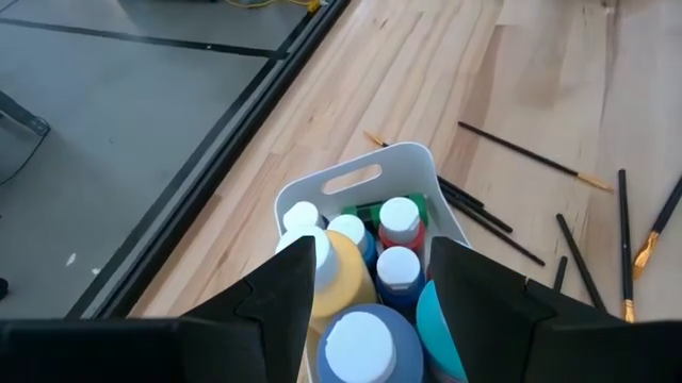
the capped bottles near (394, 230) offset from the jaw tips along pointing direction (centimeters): 11.4
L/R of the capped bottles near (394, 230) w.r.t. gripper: right
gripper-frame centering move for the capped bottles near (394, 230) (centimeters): right by 2.4 / down by 4.6
